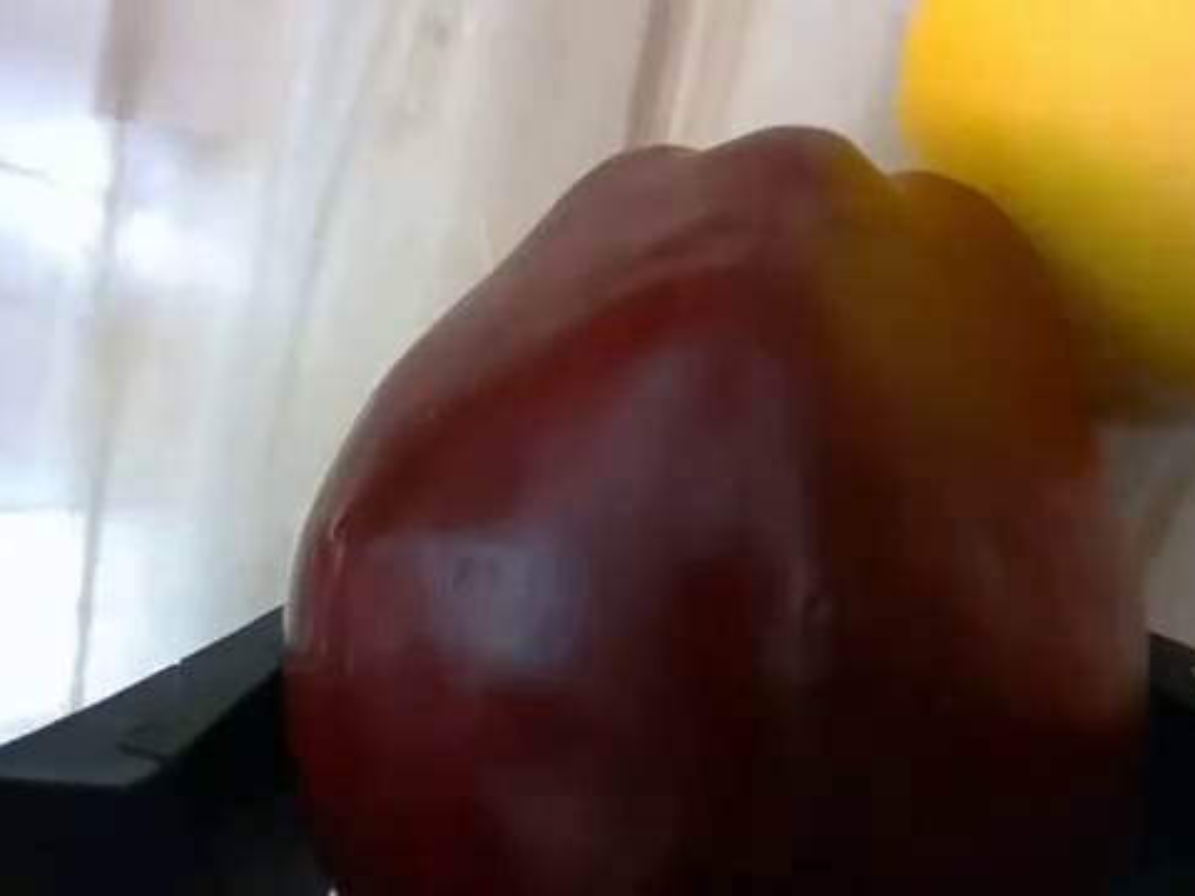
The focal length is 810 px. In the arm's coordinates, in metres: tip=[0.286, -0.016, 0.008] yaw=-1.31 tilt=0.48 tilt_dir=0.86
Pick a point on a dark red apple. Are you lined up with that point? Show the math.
Dark red apple: at (718, 521)
Going straight down, the gripper lands at: (674, 596)
Offset right in the picture: about 0.014 m
Offset up in the picture: about 0.012 m
Picture right, in the arm's axes = (cos(yaw), sin(yaw)) = (cos(-1.31), sin(-1.31)) = (0.258, -0.966)
Picture up, in the arm's axes = (-sin(yaw), cos(yaw)) = (0.966, 0.258)
Move = offset right * picture right + offset up * picture up = 0.014 * (0.258, -0.966) + 0.012 * (0.966, 0.258) = (0.015, -0.010) m
Target = tip + move = (0.286, -0.016) + (0.015, -0.010) = (0.301, -0.026) m
Distance to move = sqrt(0.015^2 + (-0.010)^2) = 0.018 m
Lined up (within 0.02 m)? 0.018 < 0.02, so yes
